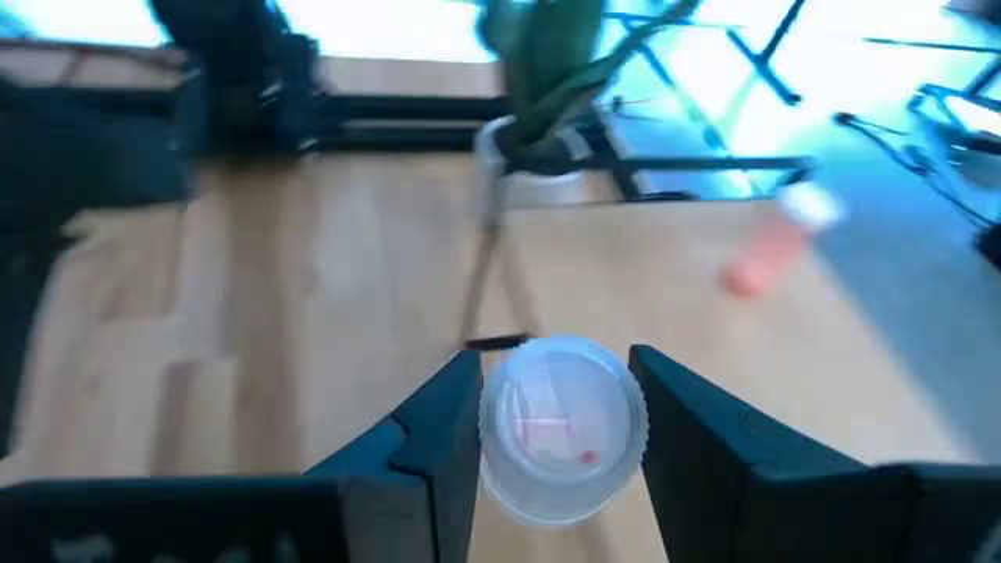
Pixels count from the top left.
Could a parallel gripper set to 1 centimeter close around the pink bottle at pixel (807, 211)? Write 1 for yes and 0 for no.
0
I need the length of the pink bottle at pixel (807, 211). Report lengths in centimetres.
6.8
